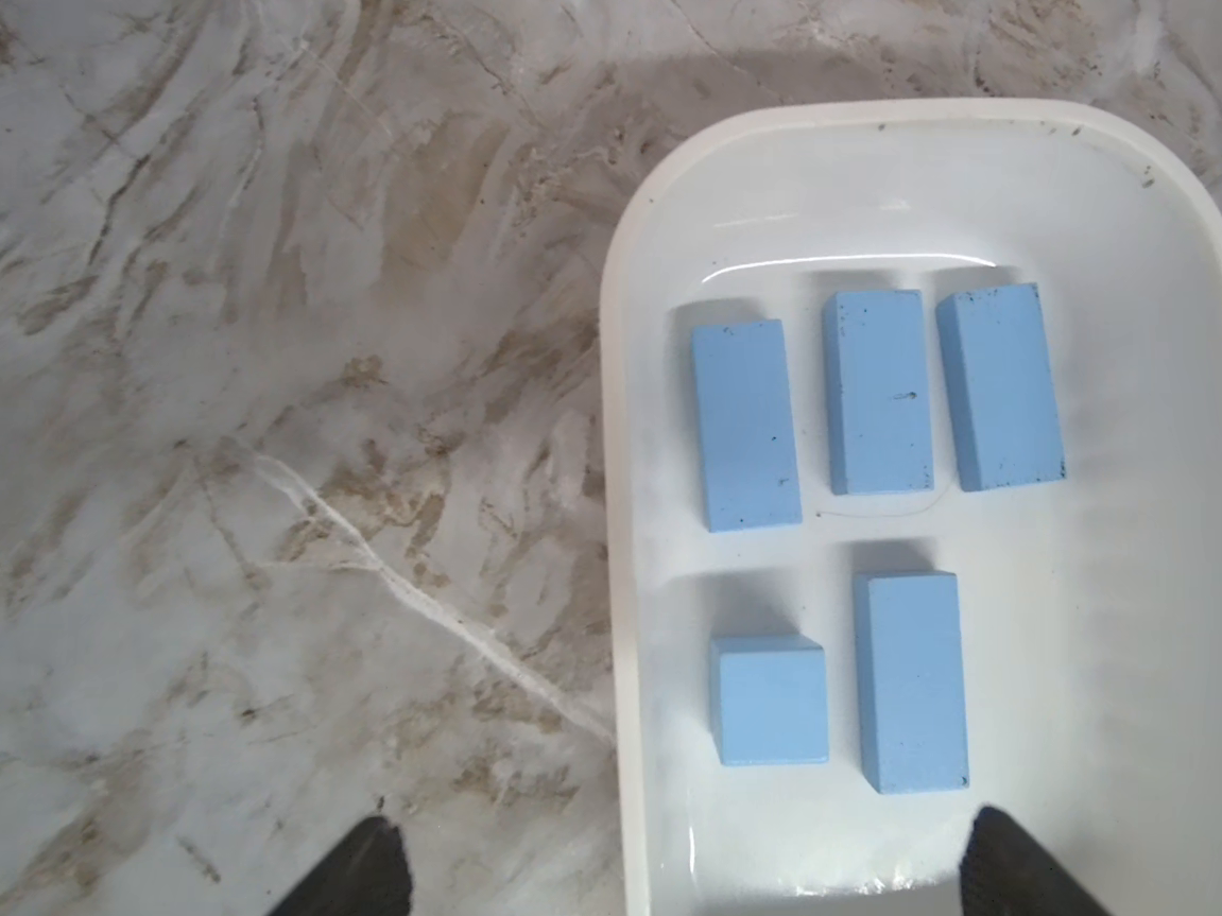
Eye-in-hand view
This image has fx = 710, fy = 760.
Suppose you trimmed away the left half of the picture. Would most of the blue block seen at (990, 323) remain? Yes.
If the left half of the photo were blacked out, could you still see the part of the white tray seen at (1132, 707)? Yes.
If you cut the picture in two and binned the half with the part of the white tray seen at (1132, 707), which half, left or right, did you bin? Right.
